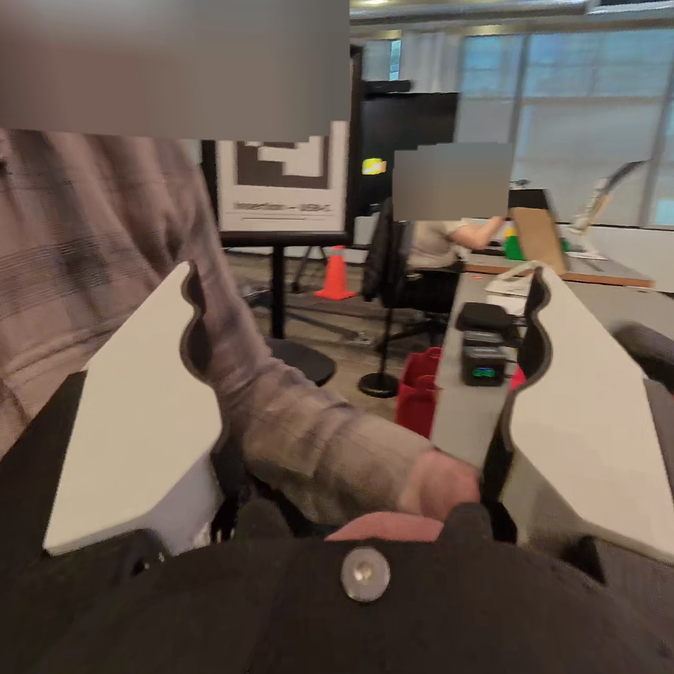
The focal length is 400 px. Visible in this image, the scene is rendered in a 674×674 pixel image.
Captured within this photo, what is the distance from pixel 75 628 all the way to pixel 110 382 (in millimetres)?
45

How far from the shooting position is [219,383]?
379 mm

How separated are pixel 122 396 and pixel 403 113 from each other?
12.816 feet

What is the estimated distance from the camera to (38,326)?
0.212 metres

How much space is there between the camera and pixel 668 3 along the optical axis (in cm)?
293.9

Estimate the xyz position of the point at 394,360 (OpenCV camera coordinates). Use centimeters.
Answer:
(37.5, 13.5, 254.5)

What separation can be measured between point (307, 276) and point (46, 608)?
4.532 metres

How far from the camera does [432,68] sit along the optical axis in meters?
4.211

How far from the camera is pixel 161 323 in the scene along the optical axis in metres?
0.101

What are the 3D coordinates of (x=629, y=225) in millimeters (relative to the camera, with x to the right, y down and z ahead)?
(3393, -1294, 4315)

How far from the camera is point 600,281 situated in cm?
161.6

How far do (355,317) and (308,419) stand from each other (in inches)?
115.73

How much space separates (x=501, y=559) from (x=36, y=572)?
60 millimetres

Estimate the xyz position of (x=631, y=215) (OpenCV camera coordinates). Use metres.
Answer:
(3.401, -1.400, 4.276)

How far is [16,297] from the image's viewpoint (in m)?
0.205

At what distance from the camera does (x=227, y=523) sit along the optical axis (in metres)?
0.361

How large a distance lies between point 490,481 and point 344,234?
0.627 m

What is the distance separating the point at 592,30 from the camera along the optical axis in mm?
3807
